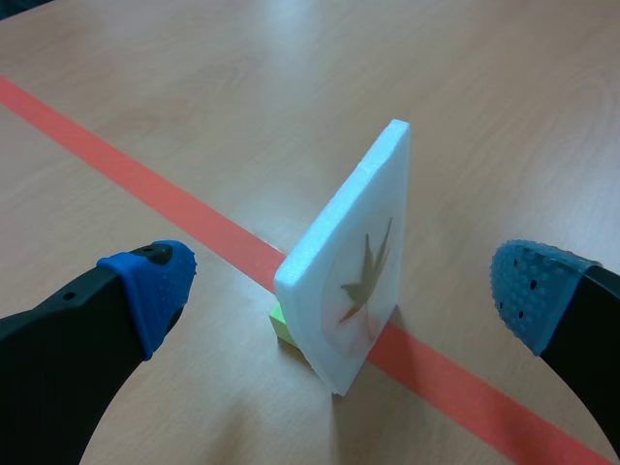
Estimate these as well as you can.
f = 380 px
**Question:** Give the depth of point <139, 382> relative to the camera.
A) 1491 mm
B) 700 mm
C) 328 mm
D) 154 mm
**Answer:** D) 154 mm

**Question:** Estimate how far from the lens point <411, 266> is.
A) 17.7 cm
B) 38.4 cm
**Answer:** A) 17.7 cm

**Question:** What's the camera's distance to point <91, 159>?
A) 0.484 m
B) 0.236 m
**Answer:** B) 0.236 m

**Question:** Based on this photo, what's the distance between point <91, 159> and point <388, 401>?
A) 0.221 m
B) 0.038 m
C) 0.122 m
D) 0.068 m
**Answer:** A) 0.221 m

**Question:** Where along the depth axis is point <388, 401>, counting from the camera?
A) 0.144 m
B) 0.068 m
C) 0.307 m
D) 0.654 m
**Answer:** A) 0.144 m

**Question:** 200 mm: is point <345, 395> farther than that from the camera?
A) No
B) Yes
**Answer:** A) No

